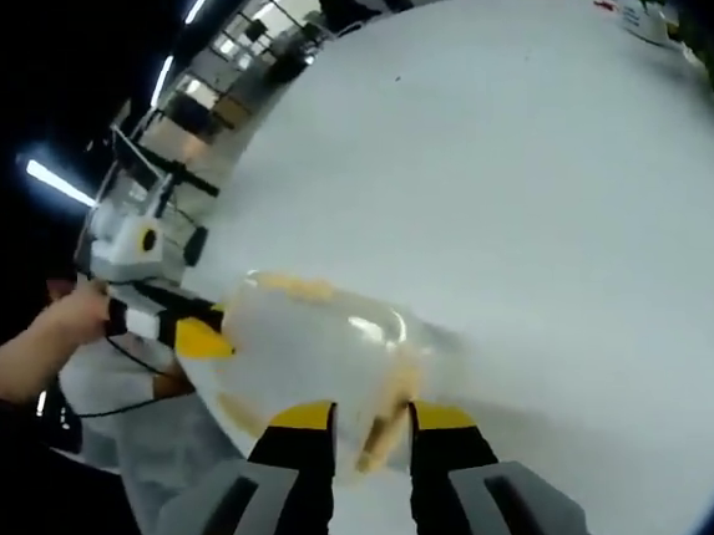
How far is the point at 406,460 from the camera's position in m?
0.160

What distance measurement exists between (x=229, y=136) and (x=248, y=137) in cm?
114.2

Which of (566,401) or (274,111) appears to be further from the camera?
(274,111)

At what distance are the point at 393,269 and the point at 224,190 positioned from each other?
0.583 metres

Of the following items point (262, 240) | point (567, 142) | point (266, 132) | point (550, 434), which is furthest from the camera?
point (266, 132)

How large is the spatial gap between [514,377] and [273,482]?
0.162m

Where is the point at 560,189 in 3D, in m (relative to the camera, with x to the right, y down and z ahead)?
(0.169, -0.068, 0.166)

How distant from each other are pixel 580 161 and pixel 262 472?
0.964 ft

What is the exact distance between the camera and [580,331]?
0.419ft

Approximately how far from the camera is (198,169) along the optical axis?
3779mm

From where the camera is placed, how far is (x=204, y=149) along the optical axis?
4298mm

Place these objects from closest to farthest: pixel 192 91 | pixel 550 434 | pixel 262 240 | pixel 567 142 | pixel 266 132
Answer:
pixel 550 434
pixel 567 142
pixel 262 240
pixel 266 132
pixel 192 91

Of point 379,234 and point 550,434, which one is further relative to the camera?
point 379,234

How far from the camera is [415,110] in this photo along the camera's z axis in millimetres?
305

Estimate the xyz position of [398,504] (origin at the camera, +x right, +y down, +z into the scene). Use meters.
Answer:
(0.030, 0.190, 0.145)

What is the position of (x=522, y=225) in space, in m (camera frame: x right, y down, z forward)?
(0.131, -0.035, 0.179)

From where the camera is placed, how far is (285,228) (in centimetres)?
35.8

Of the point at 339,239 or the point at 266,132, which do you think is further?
the point at 266,132

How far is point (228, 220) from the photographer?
0.510 meters

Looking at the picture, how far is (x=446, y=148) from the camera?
9.86 inches

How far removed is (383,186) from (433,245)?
10.1 cm

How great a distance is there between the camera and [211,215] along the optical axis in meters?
0.614

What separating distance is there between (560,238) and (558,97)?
192 millimetres
